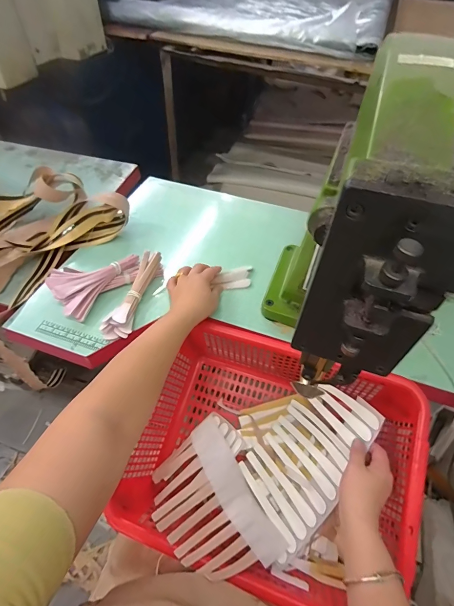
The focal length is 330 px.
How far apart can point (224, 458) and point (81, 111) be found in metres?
1.37

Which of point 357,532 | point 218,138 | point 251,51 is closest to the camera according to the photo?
point 357,532

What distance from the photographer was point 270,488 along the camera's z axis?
1.726 ft

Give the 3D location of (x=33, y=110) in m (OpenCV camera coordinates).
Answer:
(-0.750, -0.748, 1.267)

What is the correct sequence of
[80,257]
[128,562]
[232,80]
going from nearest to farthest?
[128,562]
[80,257]
[232,80]

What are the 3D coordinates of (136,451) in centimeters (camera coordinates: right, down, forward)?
(-14.5, 23.8, 52.2)

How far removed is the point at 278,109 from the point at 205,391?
2.05 metres

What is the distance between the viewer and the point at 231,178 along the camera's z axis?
1638 millimetres

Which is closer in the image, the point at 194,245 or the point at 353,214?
the point at 353,214

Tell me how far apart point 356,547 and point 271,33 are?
53.77 inches

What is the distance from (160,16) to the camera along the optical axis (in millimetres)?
1175

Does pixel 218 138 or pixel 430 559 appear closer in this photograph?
pixel 430 559

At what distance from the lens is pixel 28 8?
3.128ft

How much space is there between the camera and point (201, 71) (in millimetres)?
1549

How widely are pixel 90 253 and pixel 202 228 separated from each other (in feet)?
1.03

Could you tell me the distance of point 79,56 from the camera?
1.10m

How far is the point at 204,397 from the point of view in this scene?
0.62 metres

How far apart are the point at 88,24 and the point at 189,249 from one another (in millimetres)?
865

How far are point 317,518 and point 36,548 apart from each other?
41.2 cm

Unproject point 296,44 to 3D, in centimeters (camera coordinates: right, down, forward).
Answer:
(22.5, -84.3, 106.3)

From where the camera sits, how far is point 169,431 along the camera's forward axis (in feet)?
1.97

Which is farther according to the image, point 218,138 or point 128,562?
point 218,138

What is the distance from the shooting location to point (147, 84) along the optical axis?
1.21 m
